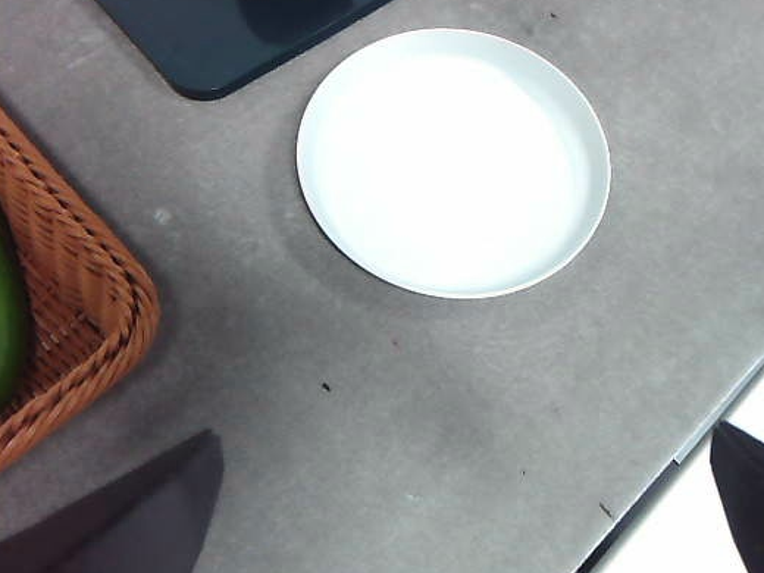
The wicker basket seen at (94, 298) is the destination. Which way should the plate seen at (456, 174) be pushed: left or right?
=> Left.
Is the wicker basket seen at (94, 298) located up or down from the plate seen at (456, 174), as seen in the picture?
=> Down.
